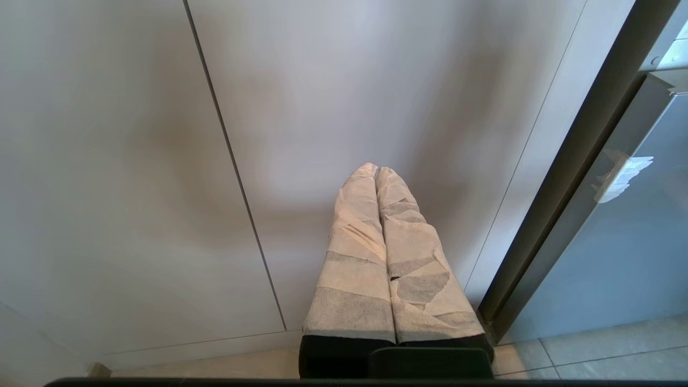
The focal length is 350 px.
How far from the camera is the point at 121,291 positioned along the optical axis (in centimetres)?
66.7

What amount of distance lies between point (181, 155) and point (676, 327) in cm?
137.0

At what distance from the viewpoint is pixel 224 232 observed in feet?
1.953

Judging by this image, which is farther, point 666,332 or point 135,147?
point 666,332

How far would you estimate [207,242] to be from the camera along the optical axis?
0.606 metres

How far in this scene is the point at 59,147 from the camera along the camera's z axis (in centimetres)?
44.0

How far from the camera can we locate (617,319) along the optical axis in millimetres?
959

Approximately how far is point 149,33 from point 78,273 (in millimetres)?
464

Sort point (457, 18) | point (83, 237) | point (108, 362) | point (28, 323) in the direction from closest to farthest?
point (457, 18) → point (83, 237) → point (28, 323) → point (108, 362)

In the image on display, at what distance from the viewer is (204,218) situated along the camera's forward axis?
1.853ft

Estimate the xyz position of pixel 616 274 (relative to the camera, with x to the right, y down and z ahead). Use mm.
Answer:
(603, 172, 756)

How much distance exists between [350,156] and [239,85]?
184 millimetres

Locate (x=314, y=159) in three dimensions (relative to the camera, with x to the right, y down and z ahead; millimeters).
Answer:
(-37, -54, 516)

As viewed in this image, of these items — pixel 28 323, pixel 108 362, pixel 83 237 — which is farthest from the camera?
pixel 108 362

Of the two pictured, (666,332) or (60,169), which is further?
(666,332)

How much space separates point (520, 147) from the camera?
0.561 metres

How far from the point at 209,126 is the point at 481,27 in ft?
1.163

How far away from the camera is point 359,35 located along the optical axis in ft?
1.314

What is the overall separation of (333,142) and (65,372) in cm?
89.3

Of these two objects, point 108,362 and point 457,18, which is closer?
point 457,18

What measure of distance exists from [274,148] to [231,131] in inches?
2.43

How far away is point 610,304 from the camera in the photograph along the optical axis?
872 mm

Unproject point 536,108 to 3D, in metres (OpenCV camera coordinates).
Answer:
(0.289, -0.129, 0.511)
